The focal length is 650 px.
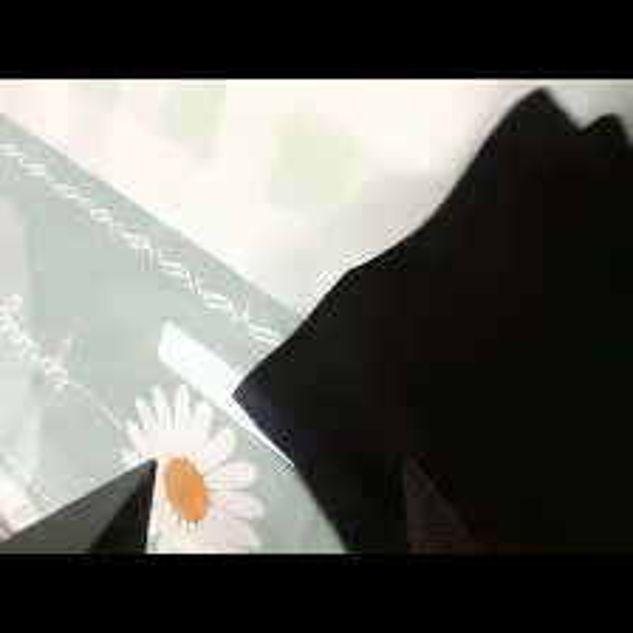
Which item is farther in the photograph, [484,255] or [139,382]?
[139,382]

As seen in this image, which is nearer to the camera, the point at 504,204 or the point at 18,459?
the point at 504,204

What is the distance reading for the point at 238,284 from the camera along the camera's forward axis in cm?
32.2

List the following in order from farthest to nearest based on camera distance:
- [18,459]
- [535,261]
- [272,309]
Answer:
[18,459], [272,309], [535,261]

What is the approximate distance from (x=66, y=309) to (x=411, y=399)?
0.270m

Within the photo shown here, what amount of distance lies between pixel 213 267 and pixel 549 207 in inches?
6.71

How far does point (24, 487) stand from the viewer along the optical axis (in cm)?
54.7

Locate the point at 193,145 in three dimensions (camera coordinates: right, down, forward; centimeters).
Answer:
(-4.1, -10.4, 32.5)

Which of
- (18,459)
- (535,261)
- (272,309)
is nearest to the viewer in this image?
(535,261)

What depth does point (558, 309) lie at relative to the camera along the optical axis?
0.220 meters

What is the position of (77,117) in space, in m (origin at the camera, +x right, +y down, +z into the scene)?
(-0.119, -0.141, 0.390)

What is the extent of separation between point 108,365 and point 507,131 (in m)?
0.285

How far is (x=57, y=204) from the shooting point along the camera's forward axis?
0.423 meters

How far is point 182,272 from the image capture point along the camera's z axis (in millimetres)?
350

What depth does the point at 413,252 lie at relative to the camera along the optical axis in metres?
0.251

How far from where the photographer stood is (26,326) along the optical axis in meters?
0.487

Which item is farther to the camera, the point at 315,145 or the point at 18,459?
the point at 18,459

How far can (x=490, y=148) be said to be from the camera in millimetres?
223

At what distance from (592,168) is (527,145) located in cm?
2.2

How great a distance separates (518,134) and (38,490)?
456 millimetres

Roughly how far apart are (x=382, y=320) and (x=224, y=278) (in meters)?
0.097

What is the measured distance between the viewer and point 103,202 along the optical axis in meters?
0.388

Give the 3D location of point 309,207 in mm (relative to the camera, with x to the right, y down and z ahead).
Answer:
(15, -63, 282)
